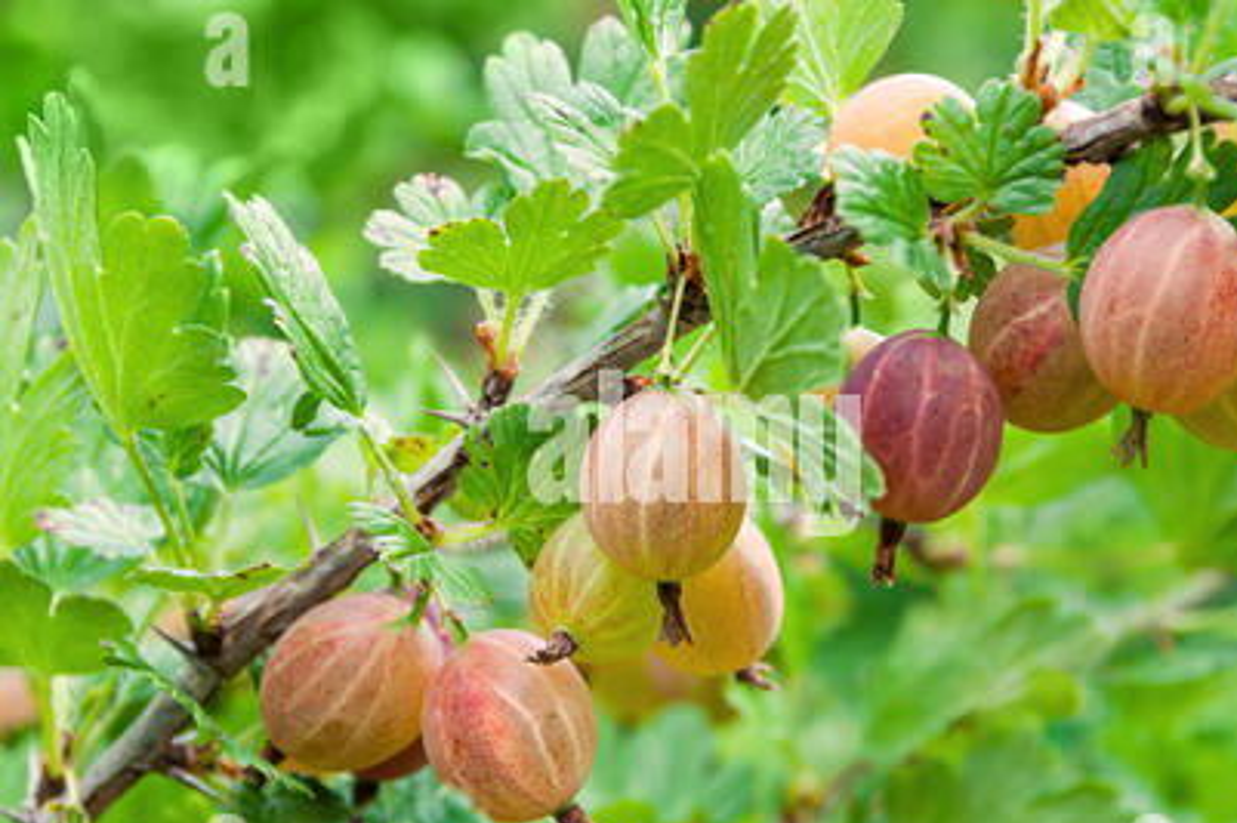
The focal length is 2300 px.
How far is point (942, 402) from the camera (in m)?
0.24
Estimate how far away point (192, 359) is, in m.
0.27
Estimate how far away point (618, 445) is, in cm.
23.7
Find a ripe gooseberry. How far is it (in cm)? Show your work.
Pixel: (664, 491)
Edges: (658, 389), (674, 639)
Apparent span = √((674 − 658)² + (639 − 389)²) = 251 px
True span ≈ 2.6 cm
Depth = focal length × true span / apparent span = 2300 × 2.6 / 251 = 23.8 cm
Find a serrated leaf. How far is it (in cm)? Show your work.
Pixel: (124, 294)
Edges: (35, 118), (189, 423)
Apparent span = √((189 − 35)² + (423 − 118)²) = 342 px
True span ≈ 4.0 cm
Depth = focal length × true span / apparent span = 2300 × 4.0 / 342 = 26.9 cm
